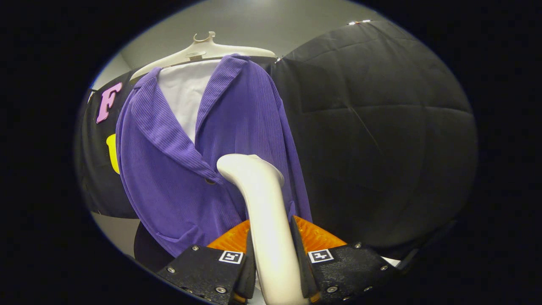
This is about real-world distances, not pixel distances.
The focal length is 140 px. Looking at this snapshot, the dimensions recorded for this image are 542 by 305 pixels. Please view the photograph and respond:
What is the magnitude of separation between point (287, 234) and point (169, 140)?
20.9 cm

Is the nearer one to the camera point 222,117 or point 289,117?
point 222,117

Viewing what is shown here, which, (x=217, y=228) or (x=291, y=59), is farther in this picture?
(x=291, y=59)

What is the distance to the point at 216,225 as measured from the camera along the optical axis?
0.673 ft

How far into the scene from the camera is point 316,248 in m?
0.075

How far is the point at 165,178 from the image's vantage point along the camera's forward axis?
7.15 inches

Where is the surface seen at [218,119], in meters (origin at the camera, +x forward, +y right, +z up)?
(0.207, -0.093, 0.072)

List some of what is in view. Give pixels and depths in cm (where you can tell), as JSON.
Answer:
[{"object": "purple jacket", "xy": [199, 169], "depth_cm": 18.2}, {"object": "garment steamer", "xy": [264, 220], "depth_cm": 10.5}, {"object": "white shirt", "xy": [186, 91], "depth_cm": 19.1}, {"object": "pale hanger", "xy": [203, 50]}]

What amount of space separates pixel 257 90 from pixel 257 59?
14.5 cm

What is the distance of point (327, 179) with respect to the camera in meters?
0.735

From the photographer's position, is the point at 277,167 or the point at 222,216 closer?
the point at 222,216

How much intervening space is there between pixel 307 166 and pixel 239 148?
709mm

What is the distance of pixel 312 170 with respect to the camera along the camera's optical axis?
0.842 m

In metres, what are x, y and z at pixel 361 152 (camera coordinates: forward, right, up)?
(0.527, 0.380, 0.027)

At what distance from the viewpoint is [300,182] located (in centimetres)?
29.0

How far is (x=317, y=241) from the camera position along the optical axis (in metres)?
0.085

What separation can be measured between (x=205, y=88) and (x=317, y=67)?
730mm

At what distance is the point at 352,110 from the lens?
0.524 metres
